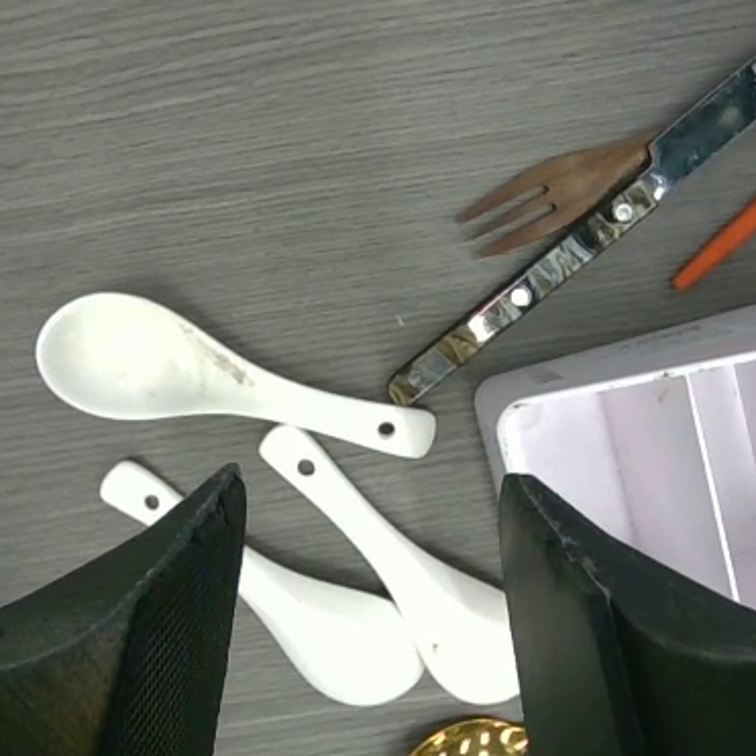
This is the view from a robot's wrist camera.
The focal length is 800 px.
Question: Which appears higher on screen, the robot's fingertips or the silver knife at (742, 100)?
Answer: the silver knife at (742, 100)

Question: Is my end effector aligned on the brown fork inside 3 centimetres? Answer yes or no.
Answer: no

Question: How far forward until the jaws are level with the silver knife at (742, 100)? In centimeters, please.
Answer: 16.8 centimetres

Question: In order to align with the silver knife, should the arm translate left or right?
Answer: right

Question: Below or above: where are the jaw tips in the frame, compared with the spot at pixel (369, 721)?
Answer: above

